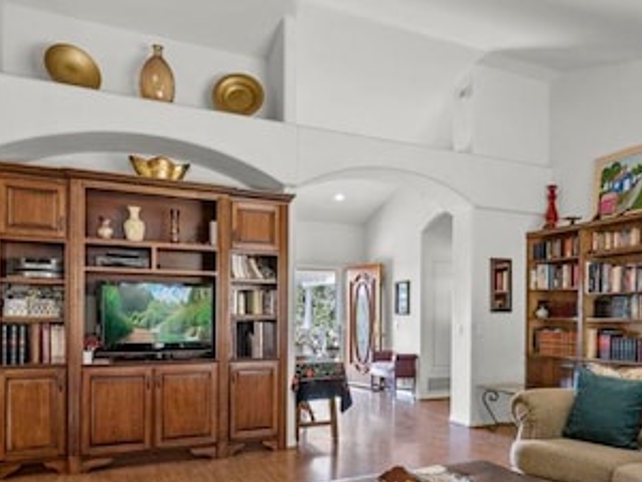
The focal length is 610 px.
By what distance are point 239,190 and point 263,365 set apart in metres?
1.46

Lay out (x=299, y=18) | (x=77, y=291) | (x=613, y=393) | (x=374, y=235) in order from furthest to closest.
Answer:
1. (x=374, y=235)
2. (x=299, y=18)
3. (x=77, y=291)
4. (x=613, y=393)

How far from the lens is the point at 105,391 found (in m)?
4.70

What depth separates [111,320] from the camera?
4.97 meters

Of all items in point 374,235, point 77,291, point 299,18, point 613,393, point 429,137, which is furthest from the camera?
point 374,235

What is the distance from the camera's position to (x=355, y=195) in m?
9.54

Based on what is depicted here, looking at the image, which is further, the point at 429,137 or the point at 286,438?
the point at 429,137

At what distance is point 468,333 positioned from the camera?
6.25m

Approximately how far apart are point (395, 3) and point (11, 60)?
301cm

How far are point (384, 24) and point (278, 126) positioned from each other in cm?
132

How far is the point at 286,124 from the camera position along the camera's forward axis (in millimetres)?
5464

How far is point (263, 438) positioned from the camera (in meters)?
5.08

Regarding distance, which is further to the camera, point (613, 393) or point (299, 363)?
point (299, 363)

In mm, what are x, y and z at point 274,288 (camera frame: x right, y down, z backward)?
(-383, 433, -5380)

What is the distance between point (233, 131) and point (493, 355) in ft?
11.2

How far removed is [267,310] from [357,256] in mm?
5466

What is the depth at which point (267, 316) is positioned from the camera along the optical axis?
17.5ft

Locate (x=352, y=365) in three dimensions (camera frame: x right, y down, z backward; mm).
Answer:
(574, 2166, -10385)

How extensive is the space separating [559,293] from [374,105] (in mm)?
2833

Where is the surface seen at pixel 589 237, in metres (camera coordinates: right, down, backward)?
(2.63, -0.03, -5.74)

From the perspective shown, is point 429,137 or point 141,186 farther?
point 429,137

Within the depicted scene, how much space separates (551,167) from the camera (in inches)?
258

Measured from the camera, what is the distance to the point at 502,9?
493cm
